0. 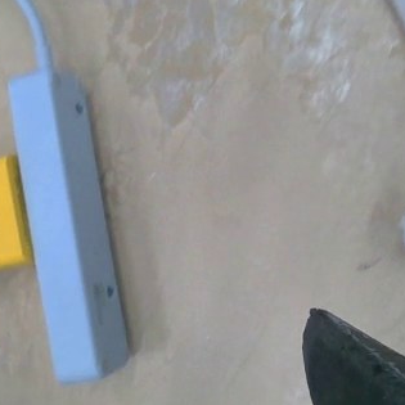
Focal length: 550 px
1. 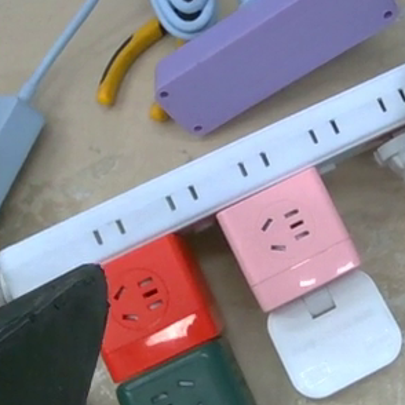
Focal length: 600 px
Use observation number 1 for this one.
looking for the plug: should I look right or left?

Right

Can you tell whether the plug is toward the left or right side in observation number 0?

Left

